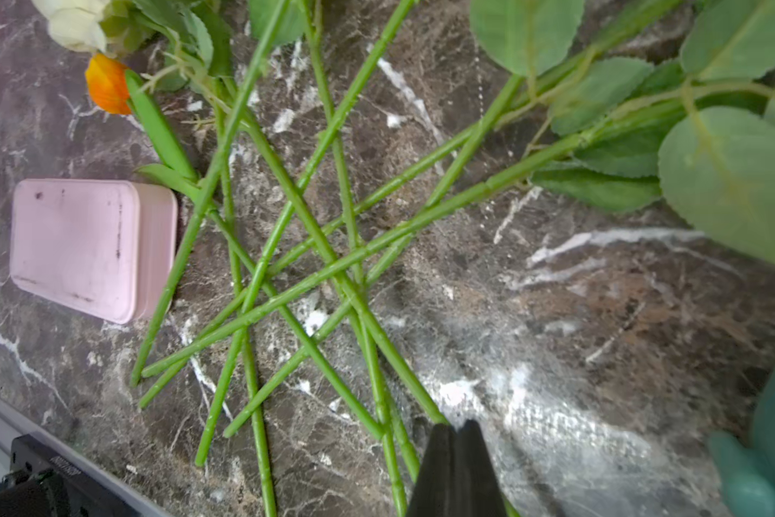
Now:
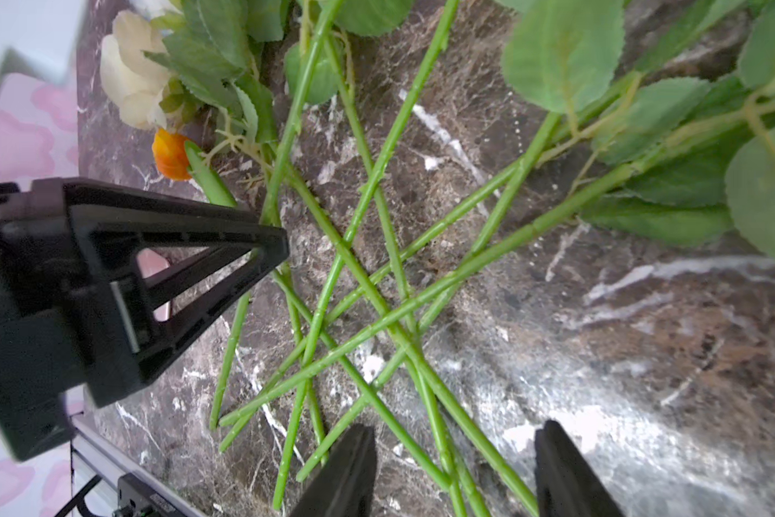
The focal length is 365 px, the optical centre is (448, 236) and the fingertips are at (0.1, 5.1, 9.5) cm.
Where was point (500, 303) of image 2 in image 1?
[449, 262]
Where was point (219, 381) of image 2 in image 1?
[145, 335]
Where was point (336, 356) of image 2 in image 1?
[277, 304]
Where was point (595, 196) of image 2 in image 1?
[546, 160]
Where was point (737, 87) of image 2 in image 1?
[677, 72]
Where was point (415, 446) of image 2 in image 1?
[354, 400]
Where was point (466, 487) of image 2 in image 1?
[400, 440]
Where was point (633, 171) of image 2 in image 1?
[581, 140]
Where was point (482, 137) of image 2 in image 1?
[446, 99]
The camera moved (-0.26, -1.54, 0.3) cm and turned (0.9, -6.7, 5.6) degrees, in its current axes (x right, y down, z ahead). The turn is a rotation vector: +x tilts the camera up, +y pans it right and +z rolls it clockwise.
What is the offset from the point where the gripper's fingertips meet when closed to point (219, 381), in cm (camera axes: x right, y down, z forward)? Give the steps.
Same point in image 1: (145, 335)
Lens distortion: small, but non-square pixels can throw off triangulation
Depth ≈ 28.4 cm
Right of the camera ≈ -17.9 cm
Down from the camera ≈ 10.6 cm
From the fingertips = (right, down, depth) - fingertips = (-17.9, 10.6, 28.4) - (0.1, 5.1, 9.5) = (-18.0, 5.5, 18.9) cm
Is that point where the fingertips would close? no
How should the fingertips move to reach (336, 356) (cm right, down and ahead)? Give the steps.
Same point in image 1: (277, 304)
Lens distortion: small, but non-square pixels can throw off triangulation
Depth ≈ 17.9 cm
Right of the camera ≈ -5.5 cm
Down from the camera ≈ 5.5 cm
From the fingertips = (right, down, depth) - fingertips = (-5.5, 5.5, 17.9) - (0.1, 5.1, 9.5) = (-5.6, 0.4, 8.4) cm
Is that point where the fingertips would close? no
